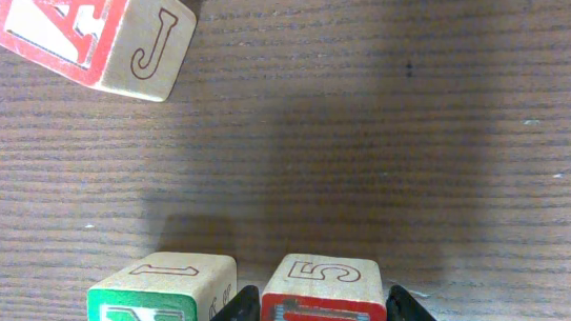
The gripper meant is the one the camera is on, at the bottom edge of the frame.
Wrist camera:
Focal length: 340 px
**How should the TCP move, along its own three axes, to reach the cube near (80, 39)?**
left by 0.05 meters; up by 0.07 meters; forward by 0.01 meters

